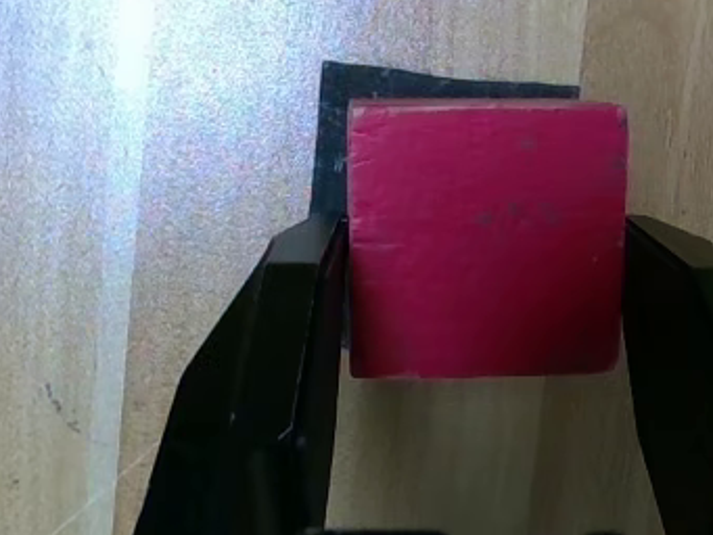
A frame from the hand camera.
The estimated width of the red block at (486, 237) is 3.8 cm.
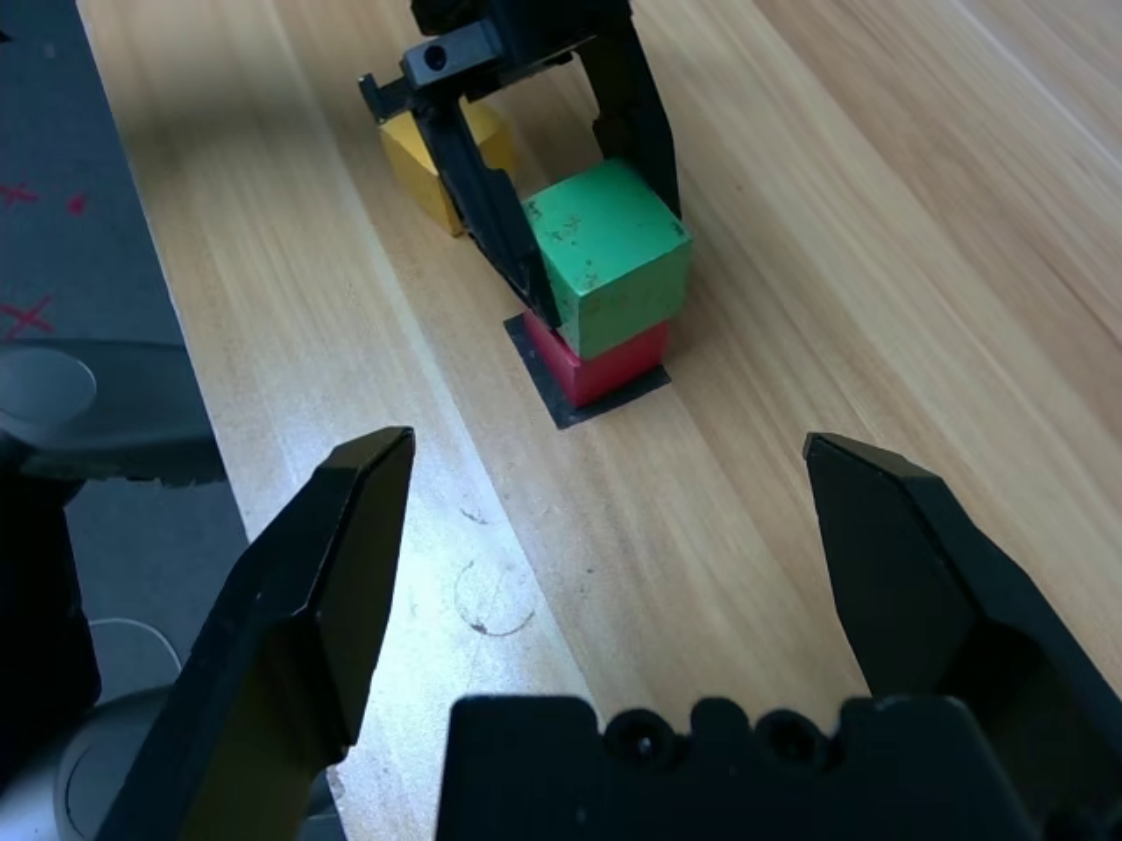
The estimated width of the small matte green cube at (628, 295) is 4.3 cm.
